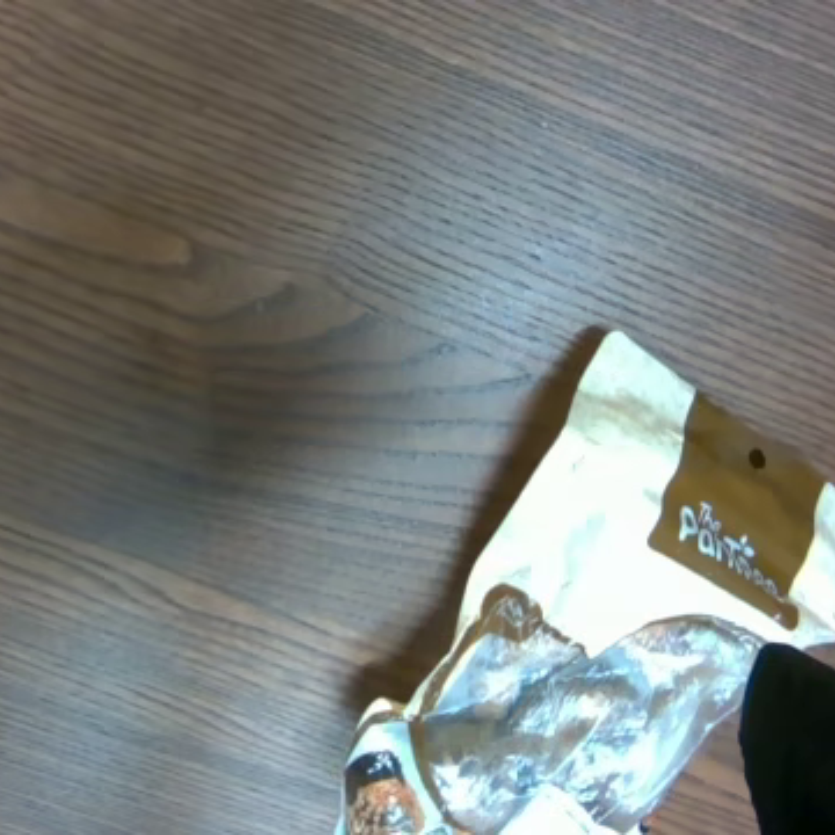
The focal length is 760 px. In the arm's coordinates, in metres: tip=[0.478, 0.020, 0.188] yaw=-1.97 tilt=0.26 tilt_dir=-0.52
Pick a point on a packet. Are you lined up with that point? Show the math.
Packet: pixel (680, 553)
Spot straight below the gripper: (312, 408)
Error right in the picture ~ 0.130 m
Error up in the picture ~ -0.044 m
Picture right, in the arm's axes = (cos(yaw), sin(yaw)) = (cos(-1.97), sin(-1.97)) = (-0.389, -0.921)
Picture up, in the arm's axes = (-sin(yaw), cos(yaw)) = (0.921, -0.389)
Move = error right * picture right + error up * picture up = 0.130 * (-0.389, -0.921) + (-0.044) * (0.921, -0.389) = (-0.091, -0.103) m
Target = tip + move = (0.478, 0.020) + (-0.091, -0.103) = (0.387, -0.083) m
Distance to move = sqrt((-0.091)**2 + (-0.103)**2) = 0.137 m
Lined up (within 0.02 m)? 0.137 >= 0.02, so no
